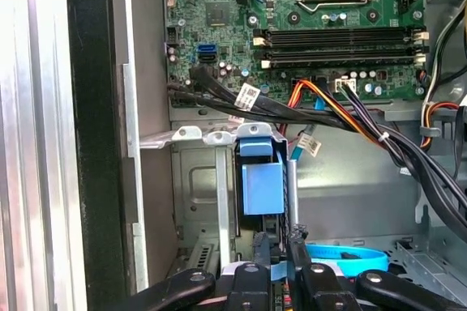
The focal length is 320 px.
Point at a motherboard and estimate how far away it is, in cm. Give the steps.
Position in the image: (276, 4)
Endpoints: (165, 12), (423, 12)
Apparent size = 423 - 165 = 258 px
Real size: about 24.4 cm
Depth = focal length * real size / apparent size = 320 * 24.4 / 258 = 30.3 cm
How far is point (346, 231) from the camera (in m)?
0.327
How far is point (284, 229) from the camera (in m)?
0.174
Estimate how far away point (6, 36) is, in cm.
31.1
